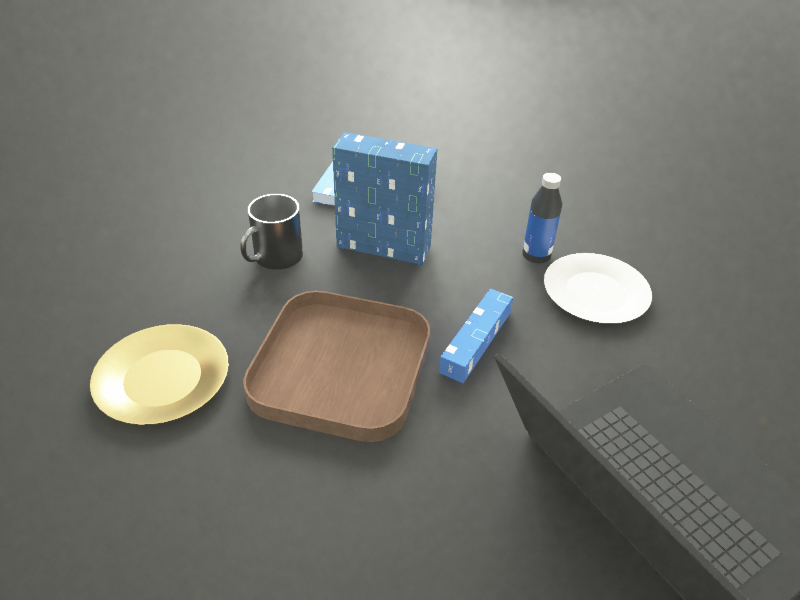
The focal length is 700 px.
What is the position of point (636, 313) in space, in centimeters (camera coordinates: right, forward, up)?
(38.8, 114.1, -2.2)

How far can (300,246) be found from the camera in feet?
4.035

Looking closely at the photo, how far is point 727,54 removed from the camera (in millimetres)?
1973

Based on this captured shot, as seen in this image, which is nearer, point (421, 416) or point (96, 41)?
point (421, 416)

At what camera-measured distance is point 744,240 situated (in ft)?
4.337

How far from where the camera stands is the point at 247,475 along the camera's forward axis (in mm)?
912

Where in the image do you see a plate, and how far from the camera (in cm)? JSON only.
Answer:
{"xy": [159, 374], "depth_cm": 103.2}

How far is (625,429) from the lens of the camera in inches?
38.09

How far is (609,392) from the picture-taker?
101.8 centimetres

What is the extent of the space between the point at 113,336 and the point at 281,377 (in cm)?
28.6

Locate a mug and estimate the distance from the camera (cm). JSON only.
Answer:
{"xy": [274, 237], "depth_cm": 117.6}

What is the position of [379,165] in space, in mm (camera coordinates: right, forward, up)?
(-33, 1131, 219)

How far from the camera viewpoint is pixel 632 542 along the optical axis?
846 mm

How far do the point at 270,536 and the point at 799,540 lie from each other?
2.121 ft

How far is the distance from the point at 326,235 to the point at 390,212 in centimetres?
16.9

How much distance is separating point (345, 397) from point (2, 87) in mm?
1317

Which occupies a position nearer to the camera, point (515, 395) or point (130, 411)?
point (515, 395)

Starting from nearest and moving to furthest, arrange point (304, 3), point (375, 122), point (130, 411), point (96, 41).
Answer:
1. point (130, 411)
2. point (375, 122)
3. point (96, 41)
4. point (304, 3)

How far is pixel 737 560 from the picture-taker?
2.717 feet
